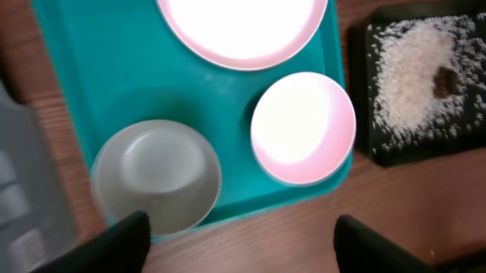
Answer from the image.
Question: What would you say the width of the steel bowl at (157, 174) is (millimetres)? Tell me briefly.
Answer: The real-world width of the steel bowl at (157, 174) is close to 122 mm.

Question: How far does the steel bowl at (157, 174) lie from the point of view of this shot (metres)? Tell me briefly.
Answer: In camera coordinates, the steel bowl at (157, 174) has a depth of 0.285 m.

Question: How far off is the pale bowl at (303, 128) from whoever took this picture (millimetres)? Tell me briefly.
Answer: The pale bowl at (303, 128) has a depth from the camera of 298 mm.

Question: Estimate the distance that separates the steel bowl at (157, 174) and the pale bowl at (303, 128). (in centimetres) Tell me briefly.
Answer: The distance from the steel bowl at (157, 174) to the pale bowl at (303, 128) is 18.0 cm.

